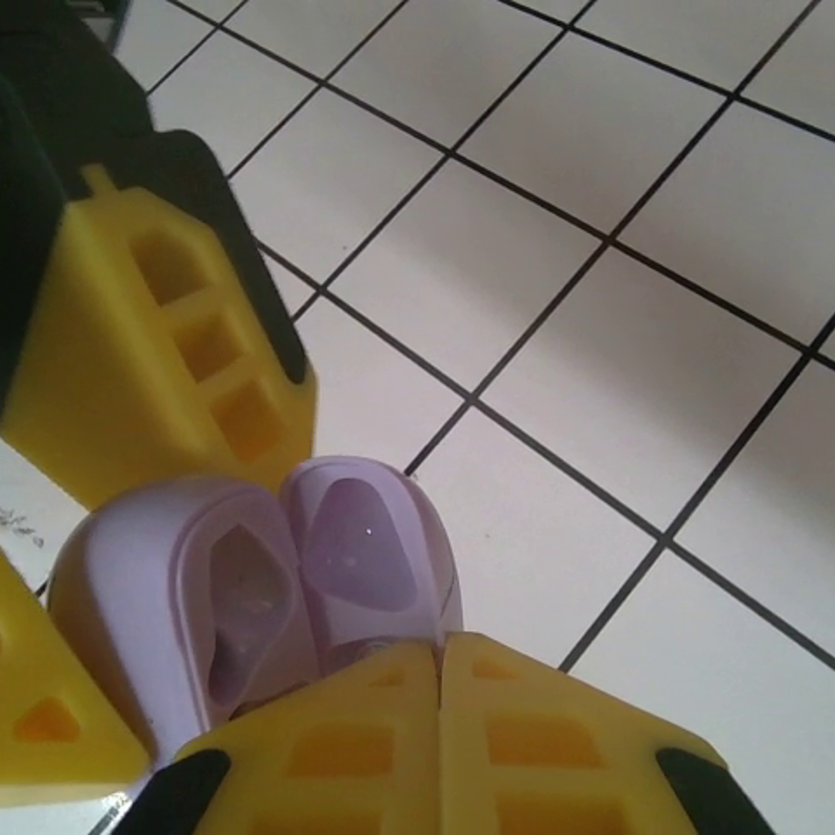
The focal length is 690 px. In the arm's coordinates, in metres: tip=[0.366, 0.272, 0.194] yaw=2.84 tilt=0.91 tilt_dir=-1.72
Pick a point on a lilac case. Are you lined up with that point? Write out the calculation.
Lilac case: pixel (380, 578)
Going straight down, the gripper lands at: (529, 715)
Offset right in the image ≈ -0.006 m
Offset up in the image ≈ 0.012 m
Image right, in the arm's axes = (cos(yaw), sin(yaw)) = (cos(2.84), sin(2.84)) = (-0.955, 0.297)
Image up, in the arm's axes = (-sin(yaw), cos(yaw)) = (-0.297, -0.955)
Move = offset right × image right + offset up × image up = -0.006 × (-0.955, 0.297) + 0.012 × (-0.297, -0.955) = (0.002, -0.013) m
New position = tip + move = (0.366, 0.272) + (0.002, -0.013) = (0.368, 0.259) m
Length of the move = √(0.002² + (-0.013)²) = 0.013 m
Lined up (within 0.02 m)? 0.013 < 0.02, so yes
